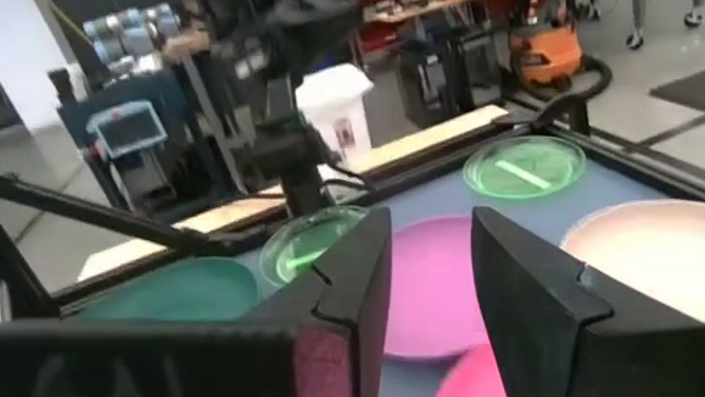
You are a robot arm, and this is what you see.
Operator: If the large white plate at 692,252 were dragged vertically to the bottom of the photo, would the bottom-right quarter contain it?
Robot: yes
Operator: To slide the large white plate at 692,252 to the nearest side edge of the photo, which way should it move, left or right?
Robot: right
